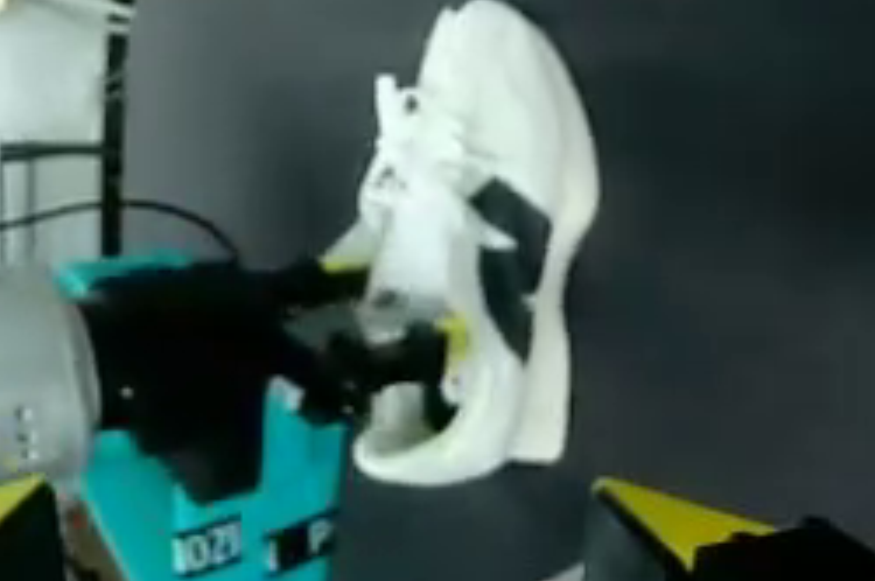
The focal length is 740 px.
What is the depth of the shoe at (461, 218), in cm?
43.9
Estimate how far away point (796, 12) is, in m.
0.30
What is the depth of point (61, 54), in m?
3.10
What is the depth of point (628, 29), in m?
0.38
